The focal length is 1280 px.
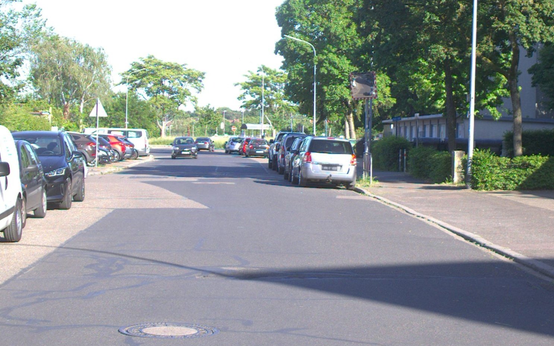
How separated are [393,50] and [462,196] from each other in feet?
47.0

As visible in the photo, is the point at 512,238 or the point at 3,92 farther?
the point at 3,92

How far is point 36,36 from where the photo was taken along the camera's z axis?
65096 millimetres

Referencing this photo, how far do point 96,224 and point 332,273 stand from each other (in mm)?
7916

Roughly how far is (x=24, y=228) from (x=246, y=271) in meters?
4.73

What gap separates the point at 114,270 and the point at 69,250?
276 centimetres

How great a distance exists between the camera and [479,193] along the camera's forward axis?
35.1m

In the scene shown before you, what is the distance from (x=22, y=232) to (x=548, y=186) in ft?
69.2

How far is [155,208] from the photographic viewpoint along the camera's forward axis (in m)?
26.2

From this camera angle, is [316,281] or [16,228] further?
[16,228]

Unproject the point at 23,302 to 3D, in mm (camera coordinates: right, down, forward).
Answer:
(-2329, 1187, 11753)

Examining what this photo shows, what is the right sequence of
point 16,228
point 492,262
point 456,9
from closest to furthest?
1. point 492,262
2. point 16,228
3. point 456,9

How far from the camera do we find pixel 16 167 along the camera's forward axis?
16608mm

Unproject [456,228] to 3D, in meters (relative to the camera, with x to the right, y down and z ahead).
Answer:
(3.25, 1.00, 23.04)

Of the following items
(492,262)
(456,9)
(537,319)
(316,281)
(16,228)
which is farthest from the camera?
(456,9)

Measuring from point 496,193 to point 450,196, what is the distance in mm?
1570

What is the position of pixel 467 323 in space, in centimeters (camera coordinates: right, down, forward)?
(163, 128, 1097)

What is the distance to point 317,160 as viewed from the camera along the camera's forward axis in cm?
3888

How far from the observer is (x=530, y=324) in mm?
11010

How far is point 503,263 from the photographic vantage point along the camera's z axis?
1689cm

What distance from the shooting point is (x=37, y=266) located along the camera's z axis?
1521 cm

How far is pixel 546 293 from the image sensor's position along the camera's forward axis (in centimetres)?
1350

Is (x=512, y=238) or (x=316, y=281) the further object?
(x=512, y=238)
